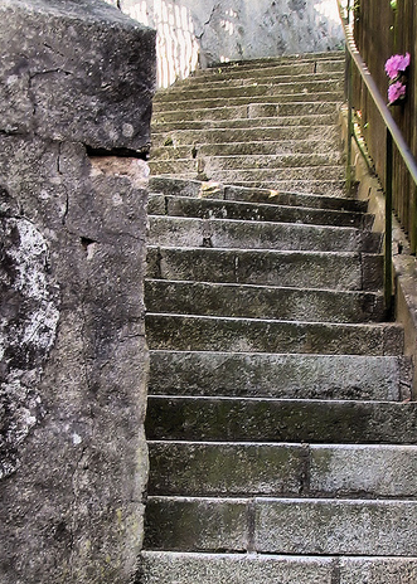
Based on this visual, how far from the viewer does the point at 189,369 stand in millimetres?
3694

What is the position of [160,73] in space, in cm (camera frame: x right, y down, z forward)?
(-51, -239, 1072)

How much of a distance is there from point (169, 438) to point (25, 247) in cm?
107

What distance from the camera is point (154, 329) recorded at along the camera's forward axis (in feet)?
12.8

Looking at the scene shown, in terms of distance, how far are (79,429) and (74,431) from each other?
0.02 m

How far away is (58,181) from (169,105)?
242 inches

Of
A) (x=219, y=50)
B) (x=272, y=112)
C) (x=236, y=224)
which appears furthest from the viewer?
(x=219, y=50)

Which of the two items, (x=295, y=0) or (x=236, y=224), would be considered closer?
(x=236, y=224)

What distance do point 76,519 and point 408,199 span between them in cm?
254

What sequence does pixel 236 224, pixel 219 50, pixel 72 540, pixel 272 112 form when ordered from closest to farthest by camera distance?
pixel 72 540 → pixel 236 224 → pixel 272 112 → pixel 219 50

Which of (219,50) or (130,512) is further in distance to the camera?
(219,50)

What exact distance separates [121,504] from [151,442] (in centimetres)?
55

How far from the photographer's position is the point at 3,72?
2686mm

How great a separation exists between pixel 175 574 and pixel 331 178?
426 cm

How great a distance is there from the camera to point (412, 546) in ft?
9.43

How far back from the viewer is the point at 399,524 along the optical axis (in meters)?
2.91

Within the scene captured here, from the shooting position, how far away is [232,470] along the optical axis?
3.21 m

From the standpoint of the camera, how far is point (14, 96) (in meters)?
2.69

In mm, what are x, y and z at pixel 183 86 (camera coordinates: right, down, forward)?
(-227, -1941, 9213)

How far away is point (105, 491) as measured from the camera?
2.68 meters

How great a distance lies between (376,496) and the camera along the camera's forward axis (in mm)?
3176

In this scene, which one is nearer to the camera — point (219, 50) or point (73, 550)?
point (73, 550)

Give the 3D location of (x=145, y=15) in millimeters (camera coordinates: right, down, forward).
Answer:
(-676, -3022, 10796)
